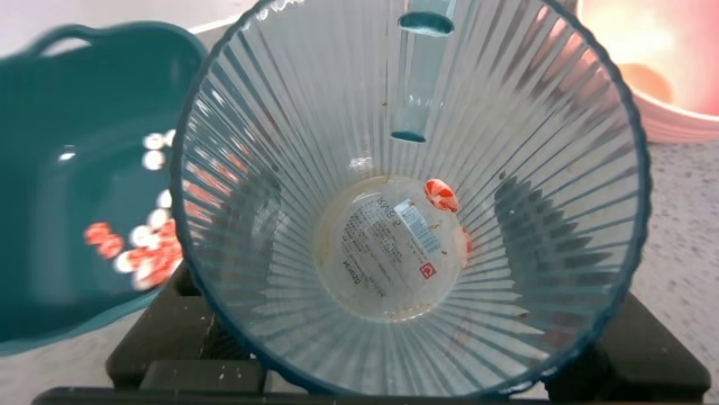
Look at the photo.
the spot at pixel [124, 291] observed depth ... 27 cm
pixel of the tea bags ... Not visible
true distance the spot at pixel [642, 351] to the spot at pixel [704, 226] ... 27 cm
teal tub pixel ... [67, 135]
